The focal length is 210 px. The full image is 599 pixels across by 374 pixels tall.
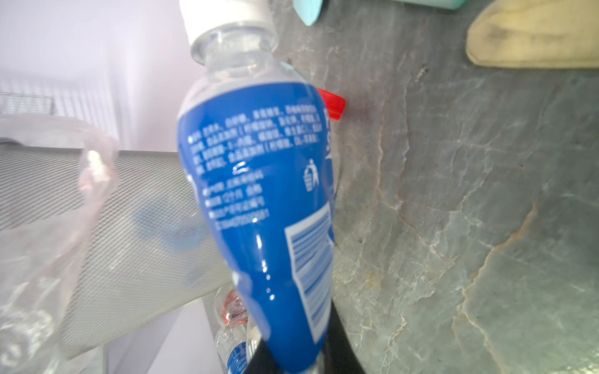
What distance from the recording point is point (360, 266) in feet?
0.688

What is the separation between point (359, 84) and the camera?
19.2 centimetres

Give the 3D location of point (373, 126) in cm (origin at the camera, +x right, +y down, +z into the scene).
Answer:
(6.2, -4.5, 18.5)

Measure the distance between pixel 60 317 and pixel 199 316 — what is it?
0.784m

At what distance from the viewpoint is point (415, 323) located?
171 mm

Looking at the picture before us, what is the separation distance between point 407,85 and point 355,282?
178 mm

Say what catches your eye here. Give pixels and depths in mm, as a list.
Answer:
- white-capped blue bottle (259, 181): 53 mm

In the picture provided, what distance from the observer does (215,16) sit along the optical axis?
6.2cm

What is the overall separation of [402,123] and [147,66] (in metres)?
0.542

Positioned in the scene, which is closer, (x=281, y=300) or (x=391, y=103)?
(x=281, y=300)

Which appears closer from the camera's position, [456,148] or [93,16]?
[456,148]

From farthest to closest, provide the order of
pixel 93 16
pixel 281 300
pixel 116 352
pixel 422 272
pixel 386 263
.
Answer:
pixel 116 352, pixel 93 16, pixel 386 263, pixel 422 272, pixel 281 300

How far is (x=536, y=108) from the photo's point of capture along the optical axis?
0.110m

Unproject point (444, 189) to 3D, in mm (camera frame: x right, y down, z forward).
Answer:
(99, 6, 147)

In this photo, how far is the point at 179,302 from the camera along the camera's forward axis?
0.289 metres

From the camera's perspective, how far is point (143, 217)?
234mm

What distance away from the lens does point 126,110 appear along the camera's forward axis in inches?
18.56

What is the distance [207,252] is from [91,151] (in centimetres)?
16.2
